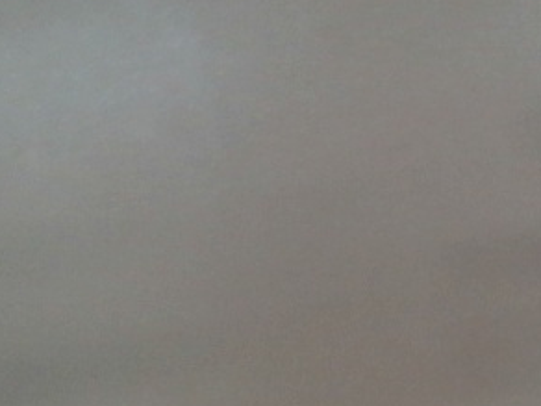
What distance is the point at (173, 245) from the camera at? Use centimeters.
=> 54
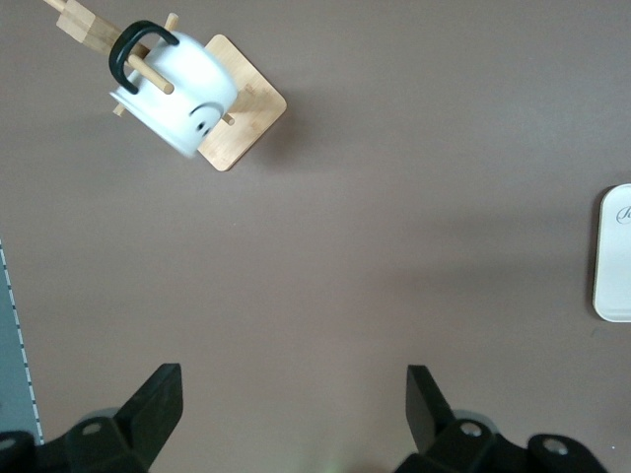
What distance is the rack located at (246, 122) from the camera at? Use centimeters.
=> 62
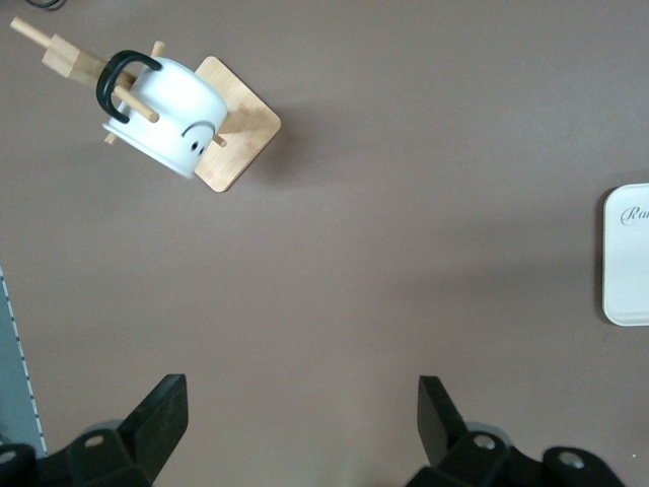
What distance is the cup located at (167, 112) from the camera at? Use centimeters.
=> 36
